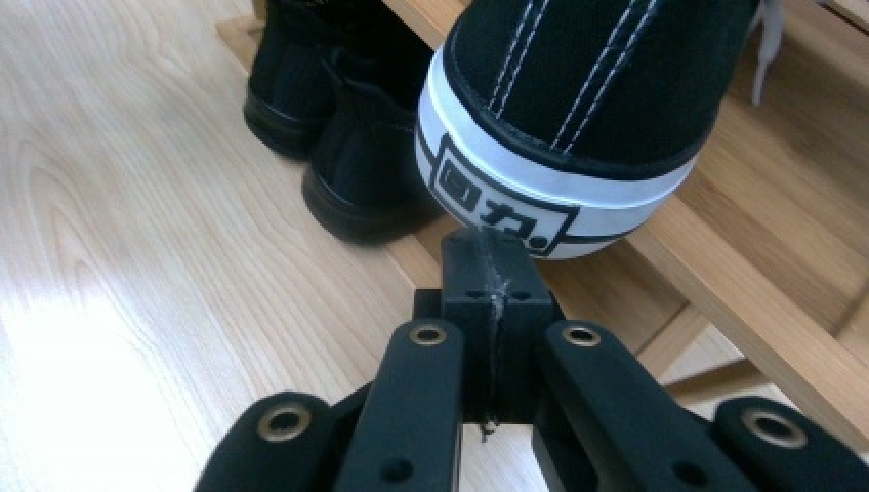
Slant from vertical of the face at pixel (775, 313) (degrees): 89
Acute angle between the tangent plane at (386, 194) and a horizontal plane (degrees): 68
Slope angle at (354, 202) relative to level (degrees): 60
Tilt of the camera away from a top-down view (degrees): 30
